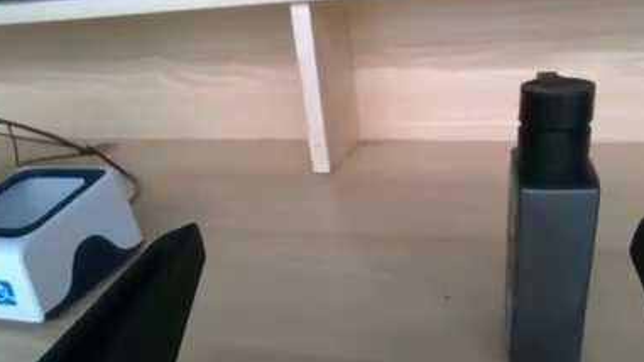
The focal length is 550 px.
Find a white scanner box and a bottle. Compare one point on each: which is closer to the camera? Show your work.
White scanner box: pixel (12, 249), depth ≈ 34.0 cm
Bottle: pixel (550, 235), depth ≈ 23.8 cm
Compare the depths: 23.8 < 34.0
Closer: bottle
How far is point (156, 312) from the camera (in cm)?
9.3
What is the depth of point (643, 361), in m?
0.29
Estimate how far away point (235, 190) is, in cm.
54.0
